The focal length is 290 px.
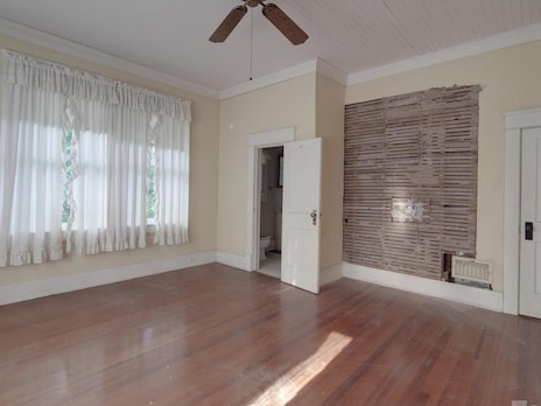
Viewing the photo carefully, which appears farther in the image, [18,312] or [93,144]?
[93,144]

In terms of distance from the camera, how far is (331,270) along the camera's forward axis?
4.24 metres

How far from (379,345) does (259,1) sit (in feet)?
9.77

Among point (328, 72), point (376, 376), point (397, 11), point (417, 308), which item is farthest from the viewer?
point (328, 72)

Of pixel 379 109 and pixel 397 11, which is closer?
pixel 397 11

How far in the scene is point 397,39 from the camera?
11.0ft

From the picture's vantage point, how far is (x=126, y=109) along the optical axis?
3.90m

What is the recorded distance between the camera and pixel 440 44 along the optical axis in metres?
3.48

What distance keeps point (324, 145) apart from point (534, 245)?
2534 mm

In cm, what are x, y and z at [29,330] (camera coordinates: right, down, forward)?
(-219, 115, 258)

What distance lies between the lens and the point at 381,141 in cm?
408

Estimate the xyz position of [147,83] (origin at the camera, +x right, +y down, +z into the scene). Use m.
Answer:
(-1.88, -1.82, 4.21)

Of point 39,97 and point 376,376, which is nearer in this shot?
point 376,376

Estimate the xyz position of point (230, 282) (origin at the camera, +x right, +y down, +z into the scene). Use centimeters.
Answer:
(-58, 111, 409)

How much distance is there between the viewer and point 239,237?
4892 millimetres

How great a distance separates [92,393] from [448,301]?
3.66 m

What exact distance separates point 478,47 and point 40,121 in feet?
17.0

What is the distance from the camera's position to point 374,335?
8.93ft

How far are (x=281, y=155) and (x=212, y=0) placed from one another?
157 inches

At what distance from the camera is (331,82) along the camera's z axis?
4124 mm

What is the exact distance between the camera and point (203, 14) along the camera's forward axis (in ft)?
9.18

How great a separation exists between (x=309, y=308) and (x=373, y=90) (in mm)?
3121

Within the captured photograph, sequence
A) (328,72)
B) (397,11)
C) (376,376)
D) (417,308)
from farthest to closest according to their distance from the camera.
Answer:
(328,72) > (417,308) > (397,11) > (376,376)
